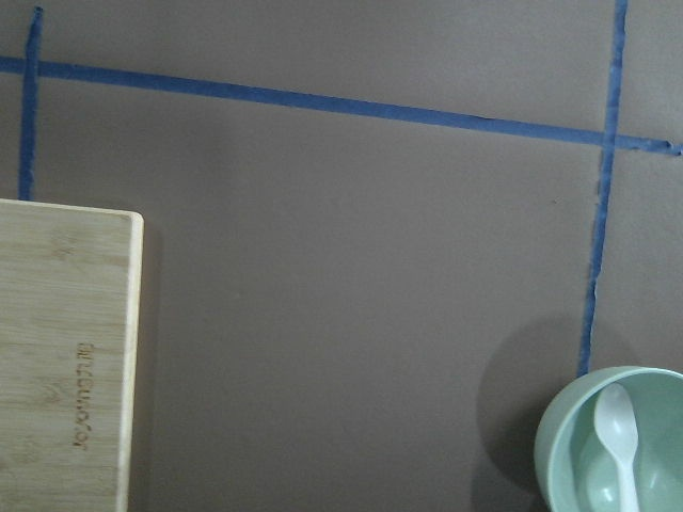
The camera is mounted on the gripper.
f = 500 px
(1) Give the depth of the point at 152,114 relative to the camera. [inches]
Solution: The depth is 14.0 inches.
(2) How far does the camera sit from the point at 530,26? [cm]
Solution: About 38.1 centimetres.
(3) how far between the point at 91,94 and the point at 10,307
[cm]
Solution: Approximately 15.7 centimetres.
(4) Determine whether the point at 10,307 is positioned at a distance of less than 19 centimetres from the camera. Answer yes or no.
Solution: No.
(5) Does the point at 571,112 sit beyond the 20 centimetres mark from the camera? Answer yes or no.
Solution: Yes.
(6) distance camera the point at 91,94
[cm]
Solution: Depth: 35.1 centimetres.
